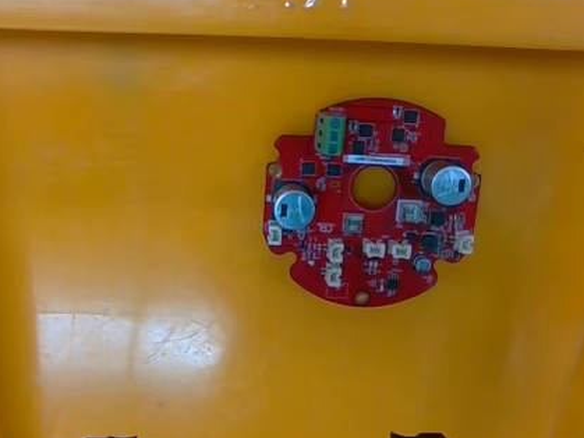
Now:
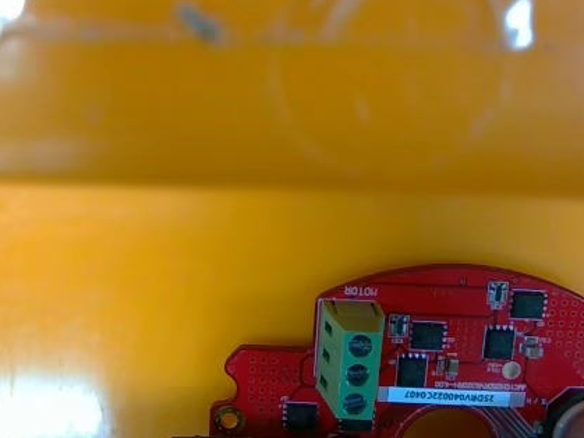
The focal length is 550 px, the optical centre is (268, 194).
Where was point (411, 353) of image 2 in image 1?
[358, 138]
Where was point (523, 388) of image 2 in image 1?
[409, 156]
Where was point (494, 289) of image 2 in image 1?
[395, 109]
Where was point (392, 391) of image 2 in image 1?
[349, 157]
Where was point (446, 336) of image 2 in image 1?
[374, 131]
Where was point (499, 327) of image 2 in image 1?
[398, 127]
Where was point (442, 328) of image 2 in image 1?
[372, 127]
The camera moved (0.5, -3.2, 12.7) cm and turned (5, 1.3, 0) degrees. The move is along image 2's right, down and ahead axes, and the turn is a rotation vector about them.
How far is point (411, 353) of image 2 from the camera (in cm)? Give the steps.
Match in image 1: (358, 138)
Lens distortion: small
With the camera's turn undone = (358, 138) rotated by (-5, -1.3, 0) degrees = (345, 186)
Disparity in y = 186 - 353 = -167 px
Pixels from centre = 186 - 194 = -8 px
Depth = (focal length * move down - pixels from centre * move ahead) / disparity = (550 * (-3.2) - (-8) * 12.7) / (-167) = (-1760 - (-101.6)) / (-167) = -1658.4 / (-167) = 9.9 cm
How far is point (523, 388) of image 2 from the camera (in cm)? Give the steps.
Match in image 1: (409, 156)
Lens distortion: small
With the camera's turn undone = (409, 156) rotated by (-5, -1.3, 0) degrees = (395, 204)
Disparity in y = 204 - 388 = -184 px
Pixels from centre = 204 - 194 = 10 px
Depth = (focal length * move down - pixels from centre * move ahead) / disparity = (550 * (-3.2) - 10 * 12.7) / (-184) = (-1760 - 127) / (-184) = -1887 / (-184) = 10.3 cm
